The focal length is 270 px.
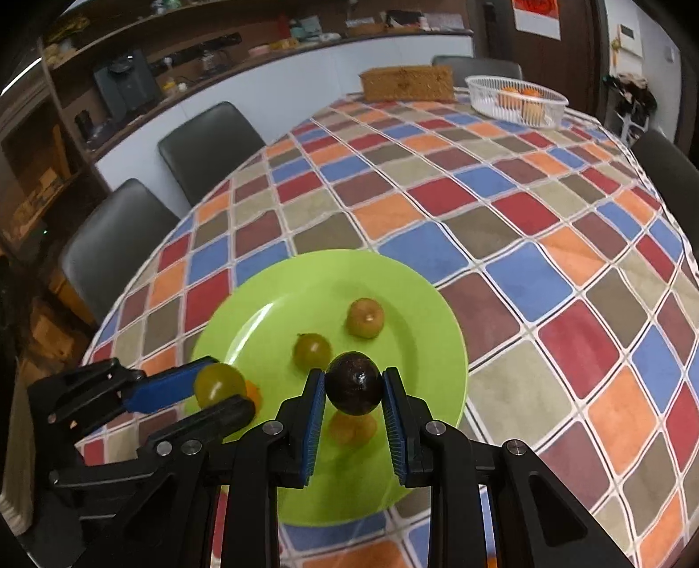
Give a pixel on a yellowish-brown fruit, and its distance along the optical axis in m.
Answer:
(365, 317), 0.190 m

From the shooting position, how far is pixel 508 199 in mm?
282

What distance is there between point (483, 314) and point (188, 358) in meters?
0.277

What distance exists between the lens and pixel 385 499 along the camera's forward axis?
0.117 m

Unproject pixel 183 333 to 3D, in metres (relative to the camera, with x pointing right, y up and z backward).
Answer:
(-0.183, -0.052, -0.259)

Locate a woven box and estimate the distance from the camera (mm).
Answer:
(406, 82), 583 mm

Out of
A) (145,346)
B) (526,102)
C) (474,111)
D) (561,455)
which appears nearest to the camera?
(561,455)

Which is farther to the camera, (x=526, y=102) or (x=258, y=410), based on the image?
(x=526, y=102)

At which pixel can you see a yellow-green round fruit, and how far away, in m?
(217, 385), 0.115 m

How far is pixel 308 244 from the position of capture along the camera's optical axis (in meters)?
0.298

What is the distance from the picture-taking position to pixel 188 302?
0.289 m

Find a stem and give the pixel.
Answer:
(300, 335)

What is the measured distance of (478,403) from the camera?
158mm

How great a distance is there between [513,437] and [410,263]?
0.561 feet

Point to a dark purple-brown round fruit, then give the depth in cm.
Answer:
(353,382), 10.6 cm

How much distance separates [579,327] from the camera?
167 mm

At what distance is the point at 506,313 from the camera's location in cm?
19.5

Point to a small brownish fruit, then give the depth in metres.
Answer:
(351,427), 0.145 metres

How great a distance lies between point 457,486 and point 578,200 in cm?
38.6

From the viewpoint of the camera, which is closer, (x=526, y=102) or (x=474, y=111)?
(x=526, y=102)

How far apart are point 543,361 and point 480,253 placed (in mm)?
117

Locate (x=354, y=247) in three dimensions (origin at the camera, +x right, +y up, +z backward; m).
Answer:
(0.005, 0.037, -0.277)

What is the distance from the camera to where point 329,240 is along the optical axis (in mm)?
294
